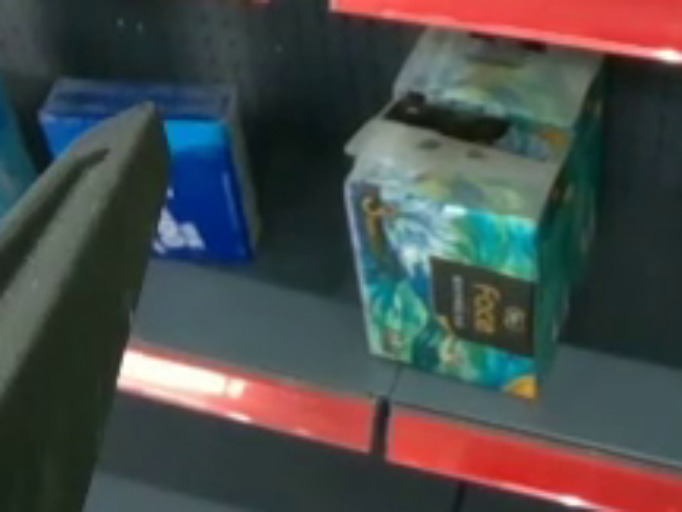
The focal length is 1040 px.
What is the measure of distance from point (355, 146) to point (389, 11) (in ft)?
0.558

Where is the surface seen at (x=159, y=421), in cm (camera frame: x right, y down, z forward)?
(-18.8, 17.8, 118.7)

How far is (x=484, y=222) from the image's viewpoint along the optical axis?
0.643m

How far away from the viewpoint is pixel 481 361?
0.748 metres

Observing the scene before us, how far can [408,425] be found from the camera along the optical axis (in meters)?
0.763

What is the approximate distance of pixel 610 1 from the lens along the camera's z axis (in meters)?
0.455

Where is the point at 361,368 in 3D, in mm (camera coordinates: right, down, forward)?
(20, 83, 789)

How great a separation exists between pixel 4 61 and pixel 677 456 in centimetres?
74.4

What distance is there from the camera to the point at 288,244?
0.892 metres

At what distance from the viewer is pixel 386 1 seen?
49.5 centimetres

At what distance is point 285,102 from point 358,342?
26.6 centimetres

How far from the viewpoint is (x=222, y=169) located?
2.629ft

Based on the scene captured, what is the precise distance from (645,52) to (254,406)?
0.444m

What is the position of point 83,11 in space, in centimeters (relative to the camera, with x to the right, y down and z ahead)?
(-22.9, -22.6, 98.6)

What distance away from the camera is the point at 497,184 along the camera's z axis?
2.110 ft

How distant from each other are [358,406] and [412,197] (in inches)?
7.44

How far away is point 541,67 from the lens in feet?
2.376
